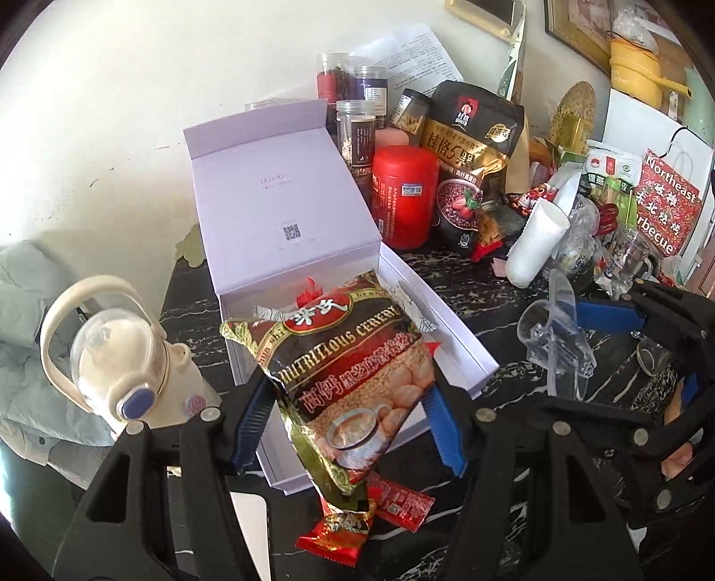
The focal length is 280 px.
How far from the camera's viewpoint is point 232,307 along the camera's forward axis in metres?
0.318

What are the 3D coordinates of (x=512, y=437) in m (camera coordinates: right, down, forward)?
(0.048, 0.044, 0.060)

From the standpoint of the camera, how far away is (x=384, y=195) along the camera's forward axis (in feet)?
1.282

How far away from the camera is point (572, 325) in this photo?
0.099 metres

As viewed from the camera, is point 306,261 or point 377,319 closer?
point 377,319

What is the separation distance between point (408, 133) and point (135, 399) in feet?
1.738

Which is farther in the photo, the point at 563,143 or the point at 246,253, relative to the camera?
the point at 563,143

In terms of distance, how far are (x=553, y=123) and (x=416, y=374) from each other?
0.687 m

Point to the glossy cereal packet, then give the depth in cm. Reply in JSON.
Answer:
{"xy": [353, 380], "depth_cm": 8.9}

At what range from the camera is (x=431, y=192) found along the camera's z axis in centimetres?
38.2

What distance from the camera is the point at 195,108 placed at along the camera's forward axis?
1.250 ft

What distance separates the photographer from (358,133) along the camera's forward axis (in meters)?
0.360

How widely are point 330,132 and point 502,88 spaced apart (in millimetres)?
372

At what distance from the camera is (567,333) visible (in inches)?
3.76

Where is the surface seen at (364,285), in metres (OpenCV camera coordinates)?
(0.007, 0.000, 0.115)

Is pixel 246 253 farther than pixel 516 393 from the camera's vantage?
Yes

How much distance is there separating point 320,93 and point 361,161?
16.7 cm

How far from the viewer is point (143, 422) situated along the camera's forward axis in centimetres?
6.3
